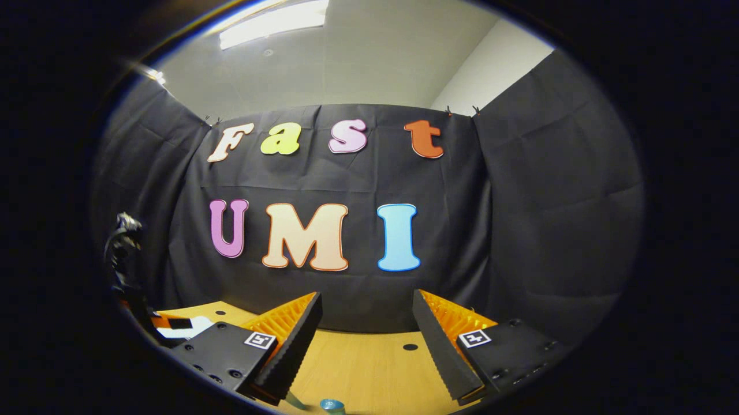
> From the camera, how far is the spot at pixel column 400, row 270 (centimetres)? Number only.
75
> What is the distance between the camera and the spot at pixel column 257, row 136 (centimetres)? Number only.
90
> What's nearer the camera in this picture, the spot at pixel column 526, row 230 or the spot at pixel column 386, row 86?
spot at pixel column 526, row 230
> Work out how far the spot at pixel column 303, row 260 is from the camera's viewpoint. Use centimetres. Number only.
74
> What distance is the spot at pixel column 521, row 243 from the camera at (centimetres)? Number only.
61
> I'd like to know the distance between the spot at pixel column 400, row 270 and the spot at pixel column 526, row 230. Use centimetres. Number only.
61
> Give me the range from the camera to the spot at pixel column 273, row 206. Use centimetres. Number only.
78
